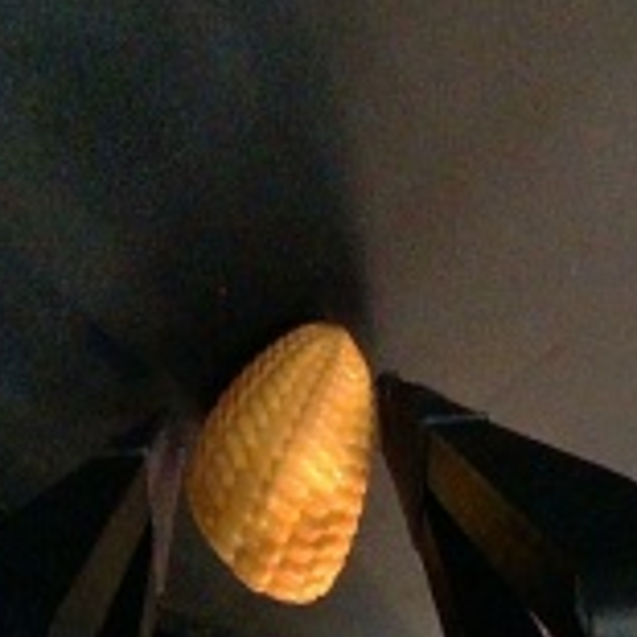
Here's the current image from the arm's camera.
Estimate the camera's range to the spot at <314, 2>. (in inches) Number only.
4.0
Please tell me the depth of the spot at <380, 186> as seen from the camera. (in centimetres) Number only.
12.4
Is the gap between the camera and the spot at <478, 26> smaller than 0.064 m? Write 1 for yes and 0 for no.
0
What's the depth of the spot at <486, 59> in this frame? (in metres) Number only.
0.112
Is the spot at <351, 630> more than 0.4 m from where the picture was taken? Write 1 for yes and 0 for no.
0
